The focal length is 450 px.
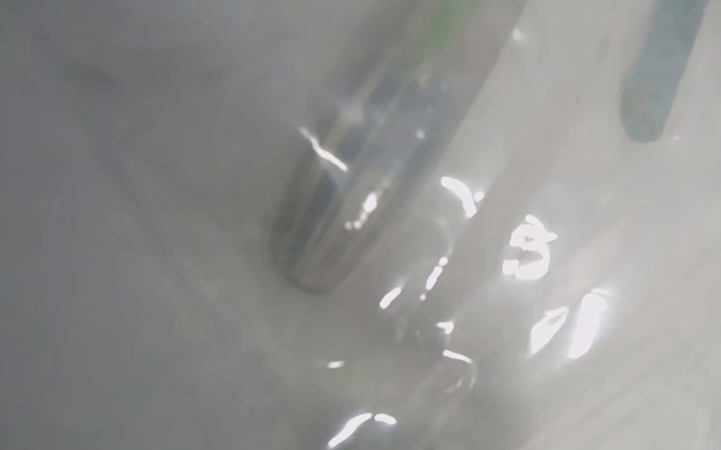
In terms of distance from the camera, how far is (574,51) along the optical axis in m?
0.088

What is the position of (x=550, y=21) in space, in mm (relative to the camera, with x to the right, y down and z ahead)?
(37, -36, 84)

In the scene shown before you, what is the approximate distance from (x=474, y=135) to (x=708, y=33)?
9.0cm

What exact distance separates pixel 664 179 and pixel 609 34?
0.143 ft

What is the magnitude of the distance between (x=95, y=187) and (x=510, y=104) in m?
0.064

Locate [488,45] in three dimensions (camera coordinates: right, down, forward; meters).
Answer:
(0.023, -0.029, 0.079)

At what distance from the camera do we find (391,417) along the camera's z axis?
88mm

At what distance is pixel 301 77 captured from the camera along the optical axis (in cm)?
6.9

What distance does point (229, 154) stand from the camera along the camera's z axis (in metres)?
0.068

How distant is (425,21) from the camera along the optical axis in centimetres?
7.4

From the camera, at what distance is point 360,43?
0.071m

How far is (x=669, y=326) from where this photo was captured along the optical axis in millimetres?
120

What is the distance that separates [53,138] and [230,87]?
0.020 meters

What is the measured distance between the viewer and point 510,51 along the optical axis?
0.081m

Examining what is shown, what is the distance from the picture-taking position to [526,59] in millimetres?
82

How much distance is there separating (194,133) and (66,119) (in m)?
0.013

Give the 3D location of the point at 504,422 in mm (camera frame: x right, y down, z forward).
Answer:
(35, 46, 102)
